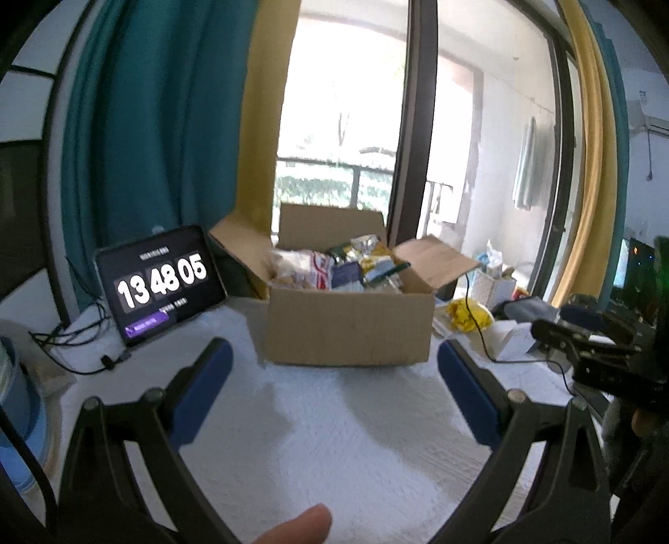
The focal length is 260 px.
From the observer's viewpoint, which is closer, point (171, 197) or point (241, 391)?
point (241, 391)

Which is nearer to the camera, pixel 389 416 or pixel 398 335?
pixel 389 416

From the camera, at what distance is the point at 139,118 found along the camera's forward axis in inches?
11.96

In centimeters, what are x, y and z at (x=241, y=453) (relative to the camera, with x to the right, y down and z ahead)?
(-10.3, 20.5, 22.3)

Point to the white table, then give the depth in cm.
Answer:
(326, 419), 29.4 cm

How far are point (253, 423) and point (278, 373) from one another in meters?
0.101

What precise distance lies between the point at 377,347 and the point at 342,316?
75 mm

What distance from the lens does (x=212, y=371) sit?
91 millimetres

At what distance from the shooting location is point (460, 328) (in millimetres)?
472

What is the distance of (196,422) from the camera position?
0.240 ft

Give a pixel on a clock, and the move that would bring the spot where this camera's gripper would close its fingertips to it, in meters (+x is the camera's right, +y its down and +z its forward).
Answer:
(161, 285), offset (-0.309, -0.010, 0.258)

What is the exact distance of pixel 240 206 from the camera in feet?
1.634

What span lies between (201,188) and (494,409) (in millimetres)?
523

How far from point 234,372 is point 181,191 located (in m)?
0.350

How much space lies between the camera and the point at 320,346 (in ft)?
1.166

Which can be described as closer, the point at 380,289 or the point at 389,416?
the point at 389,416

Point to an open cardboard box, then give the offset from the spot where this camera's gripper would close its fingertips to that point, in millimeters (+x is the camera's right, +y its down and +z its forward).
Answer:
[348, 324], offset (24, 41, 231)

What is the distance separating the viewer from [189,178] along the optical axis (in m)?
0.411

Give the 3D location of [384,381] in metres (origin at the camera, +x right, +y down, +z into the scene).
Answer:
(0.082, 0.172, 0.373)

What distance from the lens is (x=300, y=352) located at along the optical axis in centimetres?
35.1
